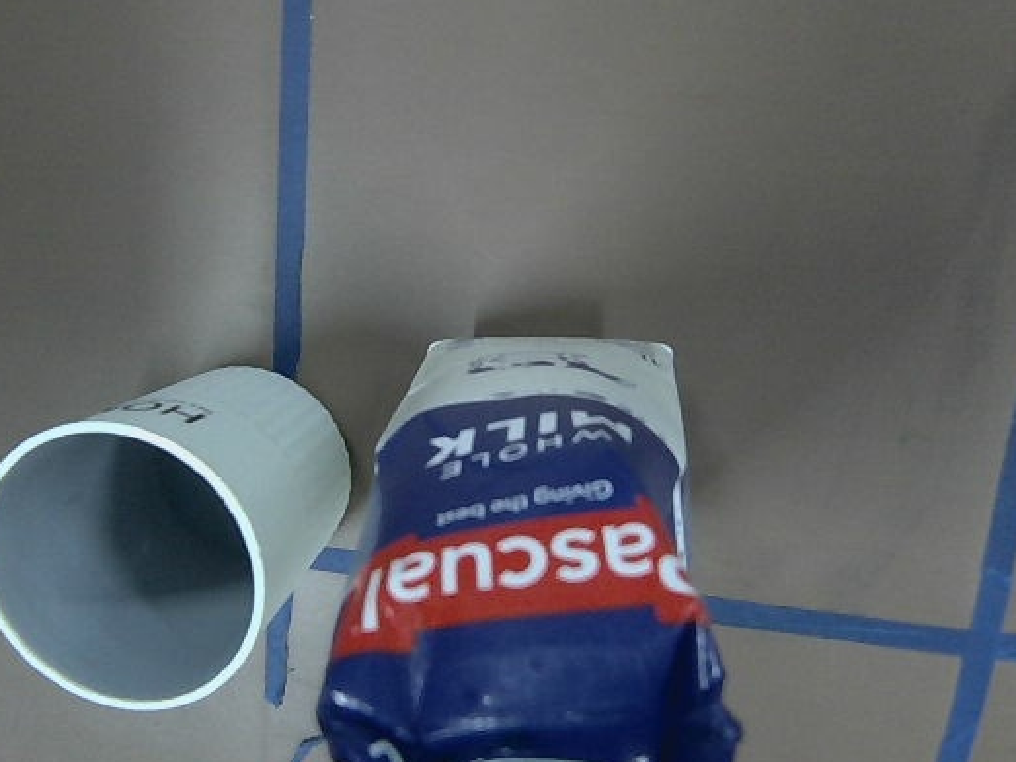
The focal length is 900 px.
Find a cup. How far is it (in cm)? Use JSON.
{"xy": [141, 536], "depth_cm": 31.1}
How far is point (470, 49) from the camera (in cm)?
28.2
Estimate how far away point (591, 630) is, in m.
0.123
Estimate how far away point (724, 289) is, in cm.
28.7
